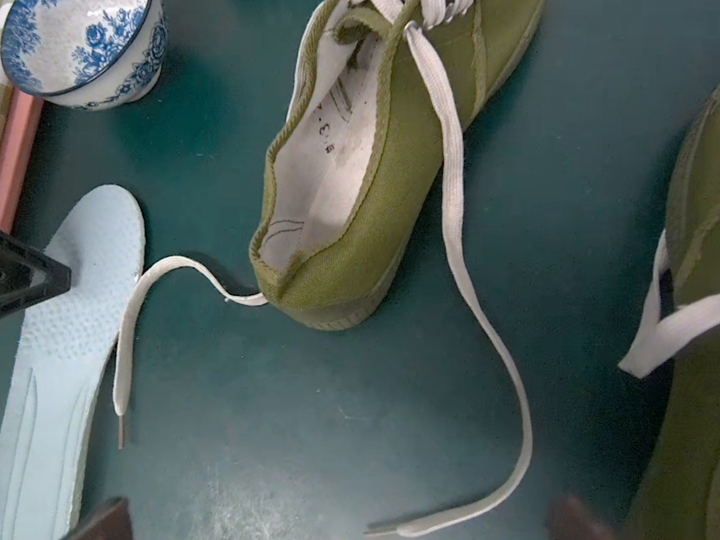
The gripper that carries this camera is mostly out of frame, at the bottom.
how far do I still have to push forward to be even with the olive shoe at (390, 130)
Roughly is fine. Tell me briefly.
15 cm.
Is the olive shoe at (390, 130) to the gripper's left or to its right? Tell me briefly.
The olive shoe at (390, 130)? right.
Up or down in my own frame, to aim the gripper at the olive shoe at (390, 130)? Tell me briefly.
Shift up.
